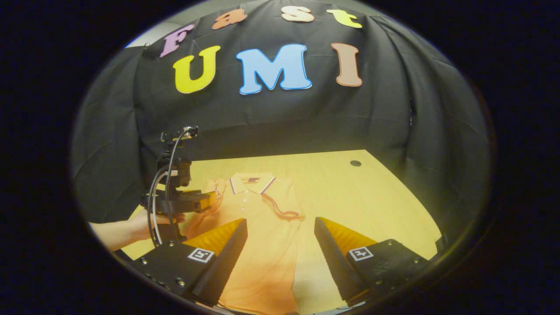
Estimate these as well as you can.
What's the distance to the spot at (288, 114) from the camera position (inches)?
24.7 in, roughly.
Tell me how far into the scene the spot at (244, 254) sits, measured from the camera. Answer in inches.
About 9.6 in.
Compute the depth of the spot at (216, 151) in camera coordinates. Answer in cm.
That's 71.9 cm.
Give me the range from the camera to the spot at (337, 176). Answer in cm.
49.3 cm or so.
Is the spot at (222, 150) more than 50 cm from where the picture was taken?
yes
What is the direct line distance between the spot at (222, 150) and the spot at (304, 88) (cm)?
My estimate is 55.4 cm.
